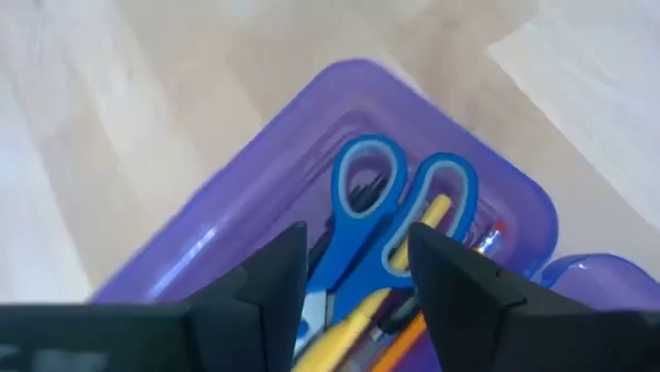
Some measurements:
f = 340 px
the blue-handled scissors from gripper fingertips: 7 centimeters
